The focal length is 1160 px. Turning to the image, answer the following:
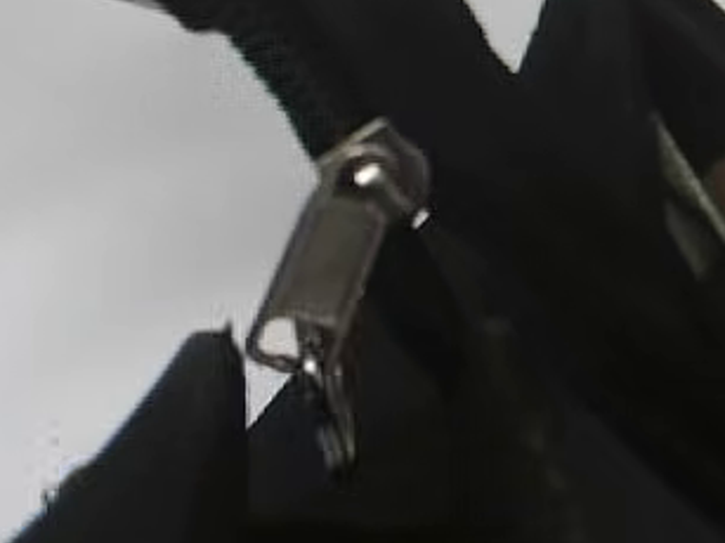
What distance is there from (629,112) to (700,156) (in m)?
0.01

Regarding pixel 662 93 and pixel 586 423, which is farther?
pixel 662 93

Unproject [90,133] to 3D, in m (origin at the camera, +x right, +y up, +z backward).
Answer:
(-0.077, 0.039, -0.325)

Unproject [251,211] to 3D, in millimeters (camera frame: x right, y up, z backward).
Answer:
(-31, 17, -318)

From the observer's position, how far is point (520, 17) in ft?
1.06

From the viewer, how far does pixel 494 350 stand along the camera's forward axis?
112 mm

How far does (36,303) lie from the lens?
317mm

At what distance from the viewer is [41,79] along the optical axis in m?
0.33

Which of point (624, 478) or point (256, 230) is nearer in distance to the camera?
point (624, 478)

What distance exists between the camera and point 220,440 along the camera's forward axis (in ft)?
0.33

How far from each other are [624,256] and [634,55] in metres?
0.03

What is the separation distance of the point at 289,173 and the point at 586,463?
23.5 centimetres

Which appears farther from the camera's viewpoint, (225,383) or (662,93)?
(662,93)

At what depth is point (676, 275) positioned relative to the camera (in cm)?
14.4

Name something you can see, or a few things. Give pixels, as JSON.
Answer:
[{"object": "zipper", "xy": [338, 249]}]

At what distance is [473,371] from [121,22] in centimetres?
25.0

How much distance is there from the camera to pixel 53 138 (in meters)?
0.33

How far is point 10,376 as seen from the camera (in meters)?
0.31
